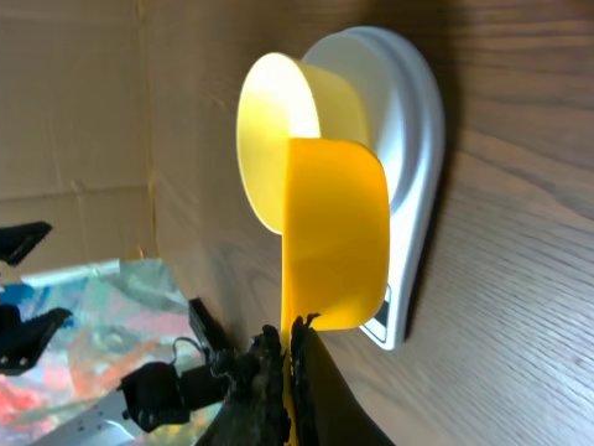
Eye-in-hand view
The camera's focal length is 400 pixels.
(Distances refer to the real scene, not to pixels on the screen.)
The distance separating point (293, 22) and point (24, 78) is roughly 725 millimeters.
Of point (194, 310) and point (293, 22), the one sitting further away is point (194, 310).
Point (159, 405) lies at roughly 560 millimeters from the camera.
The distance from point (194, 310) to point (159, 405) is 224 millimeters.
